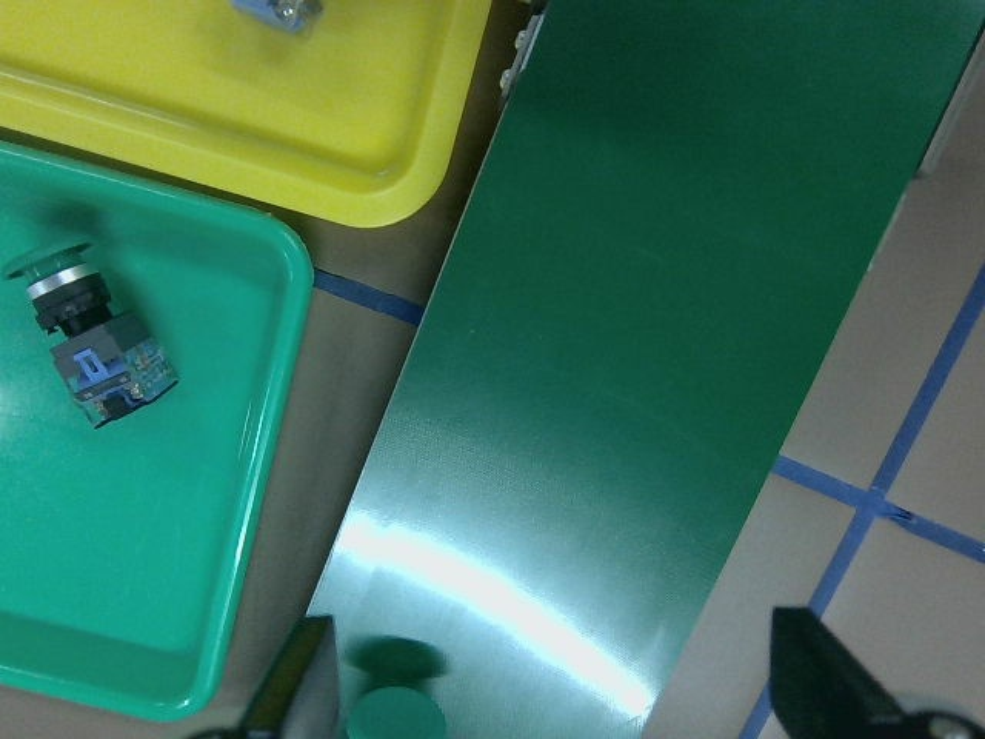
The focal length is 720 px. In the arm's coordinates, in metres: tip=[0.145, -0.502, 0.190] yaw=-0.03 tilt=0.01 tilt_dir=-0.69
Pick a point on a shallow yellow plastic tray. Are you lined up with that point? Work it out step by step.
Shallow yellow plastic tray: at (330, 122)
Going straight down, the gripper lands at: (524, 478)
Gap right in the image: about -0.084 m
Gap up in the image: about 0.152 m
Image right, in the arm's axes = (cos(yaw), sin(yaw)) = (cos(-0.03), sin(-0.03)) = (1.000, -0.030)
Image up, in the arm's axes = (-sin(yaw), cos(yaw)) = (0.030, 1.000)
Move = gap right * image right + gap up * image up = -0.084 * (1.000, -0.030) + 0.152 * (0.030, 1.000) = (-0.079, 0.155) m
Target = tip + move = (0.145, -0.502) + (-0.079, 0.155) = (0.066, -0.347) m
Distance to move = sqrt((-0.079)^2 + 0.155^2) = 0.174 m
Lined up (within 0.02 m)? 0.174 >= 0.02, so no
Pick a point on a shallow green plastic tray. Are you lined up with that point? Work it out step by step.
Shallow green plastic tray: at (128, 519)
Going straight down, the gripper lands at: (524, 478)
Gap right in the image: about -0.194 m
Gap up in the image: about -0.035 m
Image right, in the arm's axes = (cos(yaw), sin(yaw)) = (cos(-0.03), sin(-0.03)) = (1.000, -0.030)
Image up, in the arm's axes = (-sin(yaw), cos(yaw)) = (0.030, 1.000)
Move = gap right * image right + gap up * image up = -0.194 * (1.000, -0.030) + (-0.035) * (0.030, 1.000) = (-0.195, -0.029) m
Target = tip + move = (0.145, -0.502) + (-0.195, -0.029) = (-0.050, -0.531) m
Distance to move = sqrt((-0.195)^2 + (-0.029)^2) = 0.197 m
Lined up (within 0.02 m)? 0.197 >= 0.02, so no
